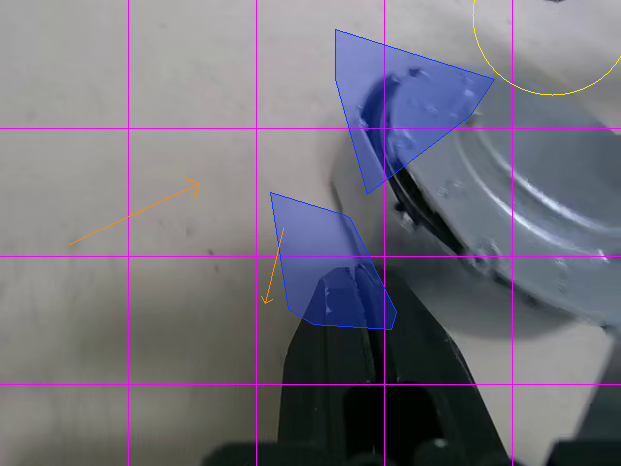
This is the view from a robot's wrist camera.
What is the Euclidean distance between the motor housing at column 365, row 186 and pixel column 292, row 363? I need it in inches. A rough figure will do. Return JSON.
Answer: {"answer_in": 2}
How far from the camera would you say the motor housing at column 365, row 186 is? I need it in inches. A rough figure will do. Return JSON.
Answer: {"answer_in": 4}
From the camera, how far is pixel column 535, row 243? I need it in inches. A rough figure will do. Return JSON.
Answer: {"answer_in": 3}
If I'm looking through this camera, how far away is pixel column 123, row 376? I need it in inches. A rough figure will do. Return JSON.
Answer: {"answer_in": 3}
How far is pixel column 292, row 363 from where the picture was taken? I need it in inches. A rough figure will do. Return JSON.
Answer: {"answer_in": 3}
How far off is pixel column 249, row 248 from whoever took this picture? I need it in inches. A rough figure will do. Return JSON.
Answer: {"answer_in": 4}
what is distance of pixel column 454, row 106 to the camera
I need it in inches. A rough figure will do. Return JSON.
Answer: {"answer_in": 4}
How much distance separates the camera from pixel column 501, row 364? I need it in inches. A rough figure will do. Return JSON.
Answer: {"answer_in": 4}
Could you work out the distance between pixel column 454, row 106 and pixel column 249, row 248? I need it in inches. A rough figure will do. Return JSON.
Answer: {"answer_in": 3}
